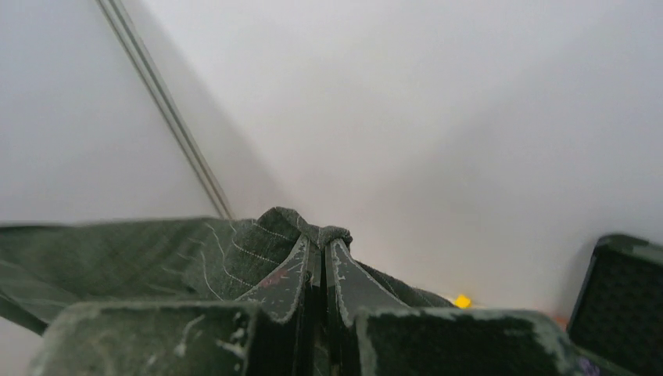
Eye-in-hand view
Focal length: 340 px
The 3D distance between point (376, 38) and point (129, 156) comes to sixty centimetres.
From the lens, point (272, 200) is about eighty-six centimetres away.
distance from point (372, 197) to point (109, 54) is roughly sixty-two centimetres
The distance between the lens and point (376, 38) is forty-eight centimetres.
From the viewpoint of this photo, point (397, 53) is forty-eight centimetres away.
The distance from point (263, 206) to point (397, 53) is fifty-six centimetres.
